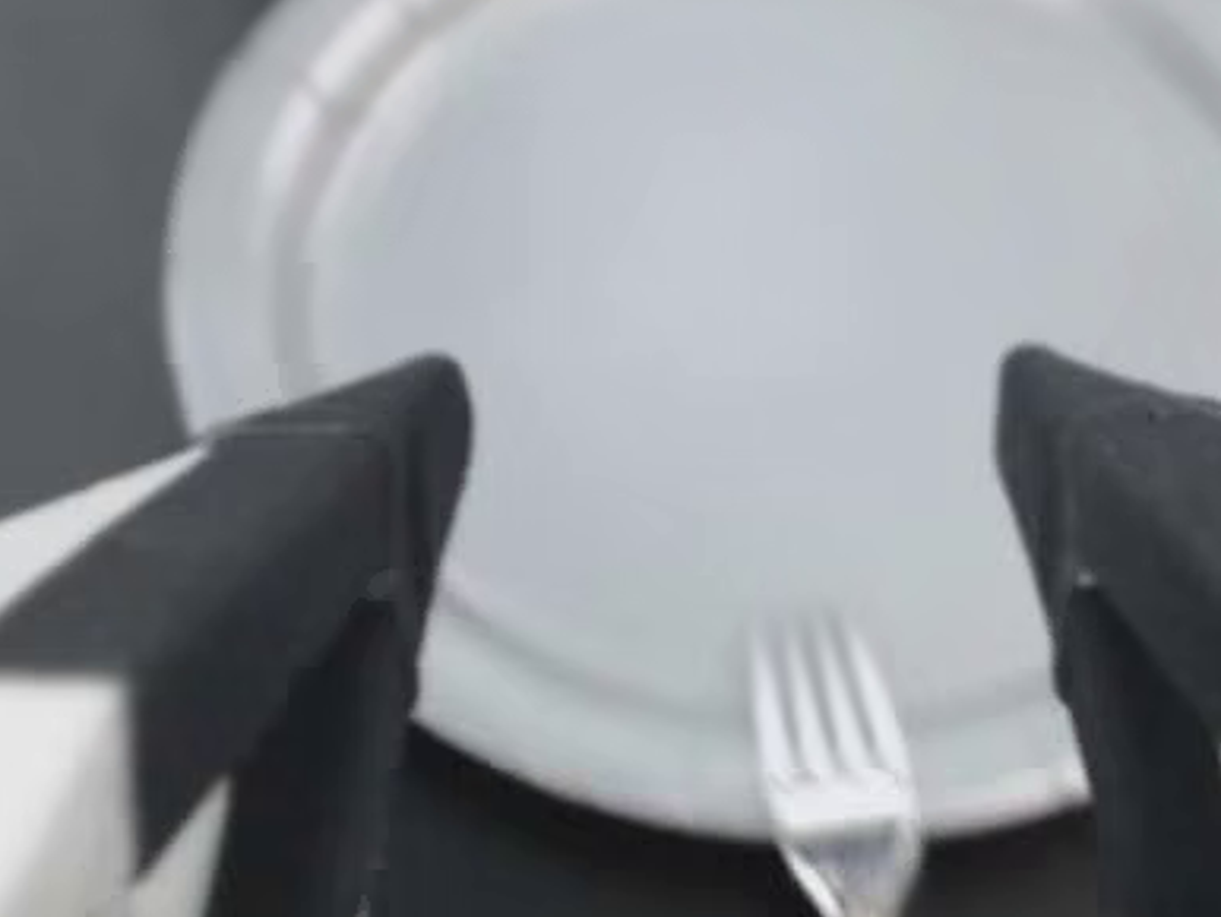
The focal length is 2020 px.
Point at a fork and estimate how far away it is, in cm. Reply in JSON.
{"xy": [827, 801], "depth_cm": 35.7}
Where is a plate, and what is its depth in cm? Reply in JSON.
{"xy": [786, 184], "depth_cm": 45.4}
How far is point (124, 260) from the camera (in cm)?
44.1
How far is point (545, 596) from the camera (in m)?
0.39
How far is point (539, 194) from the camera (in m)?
0.45
